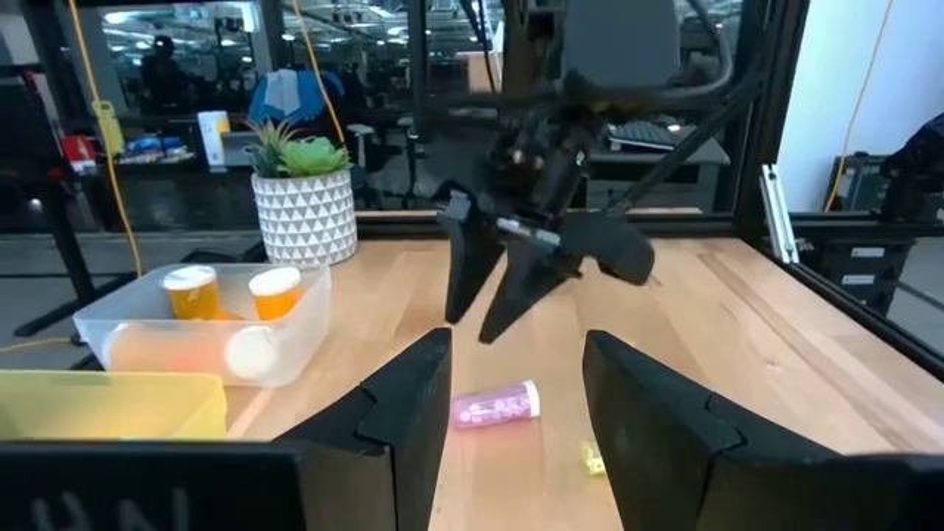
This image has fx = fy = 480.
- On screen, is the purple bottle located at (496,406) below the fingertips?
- Yes.
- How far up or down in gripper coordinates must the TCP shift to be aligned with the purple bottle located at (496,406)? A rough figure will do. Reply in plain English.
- The up/down move of the end effector in its own frame that lines it up with the purple bottle located at (496,406) is 6 inches down.
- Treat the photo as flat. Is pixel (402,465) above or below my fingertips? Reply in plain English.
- Pixel (402,465) appears below the fingertips in the photo.
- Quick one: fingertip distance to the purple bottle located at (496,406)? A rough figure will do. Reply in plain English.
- About 10 inches from the purple bottle located at (496,406).
